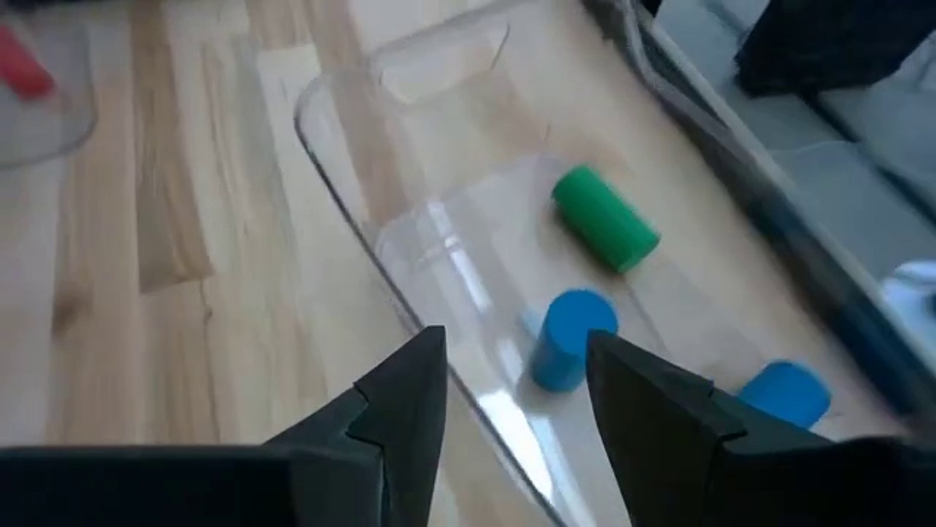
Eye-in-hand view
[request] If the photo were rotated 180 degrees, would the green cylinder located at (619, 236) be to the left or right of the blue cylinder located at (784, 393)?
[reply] right
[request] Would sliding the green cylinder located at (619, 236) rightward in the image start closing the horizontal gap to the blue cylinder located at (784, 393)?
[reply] yes
